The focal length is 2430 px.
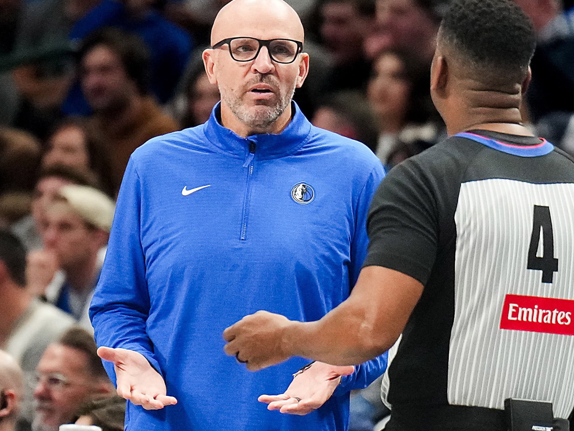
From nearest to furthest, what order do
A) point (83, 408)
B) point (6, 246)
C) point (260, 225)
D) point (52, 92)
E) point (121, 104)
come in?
1. point (260, 225)
2. point (83, 408)
3. point (6, 246)
4. point (121, 104)
5. point (52, 92)

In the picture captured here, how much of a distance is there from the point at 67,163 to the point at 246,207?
30.8 feet

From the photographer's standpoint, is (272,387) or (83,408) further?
(83,408)

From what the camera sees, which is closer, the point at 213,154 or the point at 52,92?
the point at 213,154

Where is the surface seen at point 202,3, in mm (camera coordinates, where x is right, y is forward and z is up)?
(-717, 20688, 1803)

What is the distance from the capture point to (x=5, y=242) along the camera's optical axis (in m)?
13.8

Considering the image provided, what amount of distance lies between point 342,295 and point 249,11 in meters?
0.85

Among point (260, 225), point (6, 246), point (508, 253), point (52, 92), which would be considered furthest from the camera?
point (52, 92)

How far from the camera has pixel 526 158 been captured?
5.86 metres

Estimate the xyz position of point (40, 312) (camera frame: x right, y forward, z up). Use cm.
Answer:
(-133, 1309, -52)

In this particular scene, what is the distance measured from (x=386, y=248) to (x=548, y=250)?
42 cm

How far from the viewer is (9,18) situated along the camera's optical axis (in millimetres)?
21476

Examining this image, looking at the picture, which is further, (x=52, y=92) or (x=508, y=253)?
(x=52, y=92)

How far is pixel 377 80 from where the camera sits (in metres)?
16.2

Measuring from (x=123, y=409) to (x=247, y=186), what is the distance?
2590mm

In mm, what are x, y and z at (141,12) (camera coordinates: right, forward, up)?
(-1106, 18460, 1543)

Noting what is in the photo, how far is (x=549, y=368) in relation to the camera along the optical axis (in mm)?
5698

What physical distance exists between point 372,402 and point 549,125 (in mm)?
4233

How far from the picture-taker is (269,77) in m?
6.76

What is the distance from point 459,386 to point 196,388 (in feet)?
3.45

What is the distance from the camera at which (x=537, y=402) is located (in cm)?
567

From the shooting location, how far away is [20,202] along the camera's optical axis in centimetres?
1646

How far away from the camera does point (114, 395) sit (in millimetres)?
9545
